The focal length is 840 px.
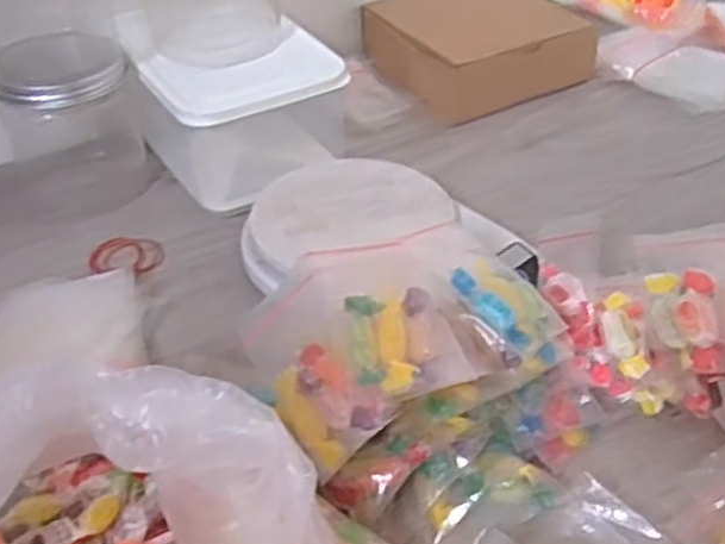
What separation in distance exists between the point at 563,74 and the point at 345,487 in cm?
45.2

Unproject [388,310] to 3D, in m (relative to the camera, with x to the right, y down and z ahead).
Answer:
(0.012, 0.018, 0.388)

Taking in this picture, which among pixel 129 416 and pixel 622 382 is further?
pixel 622 382

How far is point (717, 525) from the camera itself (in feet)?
1.268

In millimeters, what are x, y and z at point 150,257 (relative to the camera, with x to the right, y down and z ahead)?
(-144, -10, 589)

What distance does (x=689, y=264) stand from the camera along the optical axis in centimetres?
46.9

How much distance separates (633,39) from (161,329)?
50.7 centimetres

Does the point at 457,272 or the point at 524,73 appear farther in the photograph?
the point at 524,73

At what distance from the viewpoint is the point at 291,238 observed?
53.3 cm

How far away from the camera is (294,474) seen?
0.335m

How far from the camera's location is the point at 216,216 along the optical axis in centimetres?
62.4

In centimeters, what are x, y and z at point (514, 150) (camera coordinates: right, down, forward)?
(12.7, -10.1, 69.2)

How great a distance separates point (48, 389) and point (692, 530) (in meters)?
0.298

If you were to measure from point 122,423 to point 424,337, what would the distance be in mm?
134

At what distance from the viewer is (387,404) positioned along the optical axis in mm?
366

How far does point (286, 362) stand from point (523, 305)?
4.75 inches

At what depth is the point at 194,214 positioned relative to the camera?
628mm

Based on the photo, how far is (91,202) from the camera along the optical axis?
2.065 ft

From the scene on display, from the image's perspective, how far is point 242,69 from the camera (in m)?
0.611

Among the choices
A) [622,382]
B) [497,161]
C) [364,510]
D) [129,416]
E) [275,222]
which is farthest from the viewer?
[497,161]

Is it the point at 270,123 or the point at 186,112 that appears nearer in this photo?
the point at 186,112

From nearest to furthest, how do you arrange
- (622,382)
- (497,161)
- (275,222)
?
(622,382), (275,222), (497,161)

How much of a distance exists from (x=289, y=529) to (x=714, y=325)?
0.255 metres
